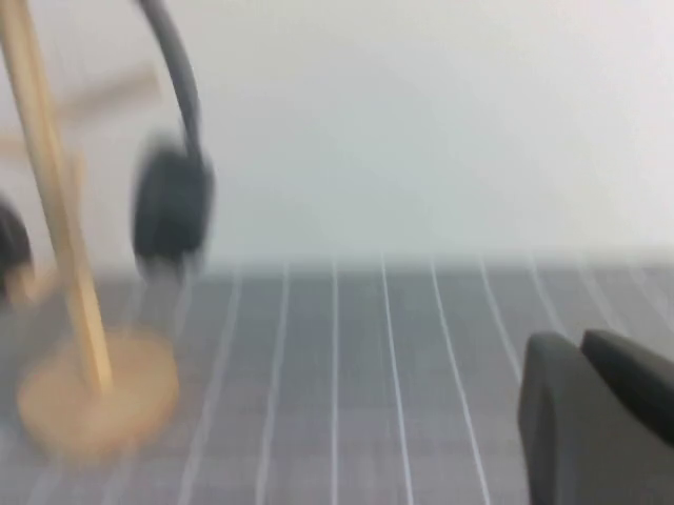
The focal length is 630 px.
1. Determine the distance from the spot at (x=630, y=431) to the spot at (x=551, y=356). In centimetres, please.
2.2 cm
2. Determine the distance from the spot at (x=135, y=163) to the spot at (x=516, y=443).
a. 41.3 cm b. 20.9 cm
a
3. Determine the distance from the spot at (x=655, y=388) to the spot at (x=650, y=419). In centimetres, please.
0.8 cm
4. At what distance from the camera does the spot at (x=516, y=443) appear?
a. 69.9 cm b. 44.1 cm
b
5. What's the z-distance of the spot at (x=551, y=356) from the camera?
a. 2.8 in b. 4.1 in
b
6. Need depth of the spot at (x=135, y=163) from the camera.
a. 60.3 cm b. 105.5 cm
a
